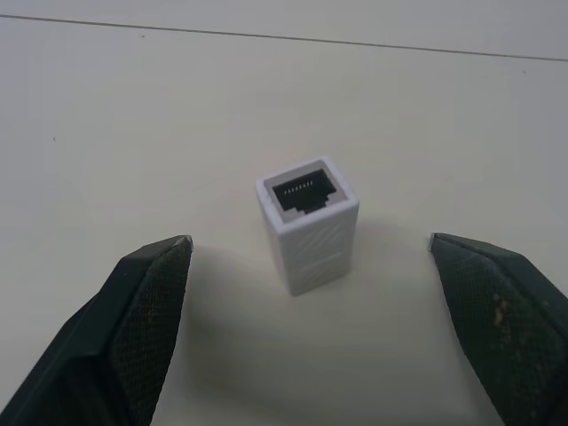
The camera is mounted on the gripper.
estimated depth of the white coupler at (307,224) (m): 0.08
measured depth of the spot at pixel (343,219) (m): 0.08
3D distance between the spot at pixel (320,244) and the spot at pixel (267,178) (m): 0.02
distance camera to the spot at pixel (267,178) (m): 0.09
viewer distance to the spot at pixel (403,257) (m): 0.10
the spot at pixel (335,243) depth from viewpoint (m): 0.09
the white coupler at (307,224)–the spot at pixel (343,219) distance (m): 0.01
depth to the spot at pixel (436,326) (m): 0.09
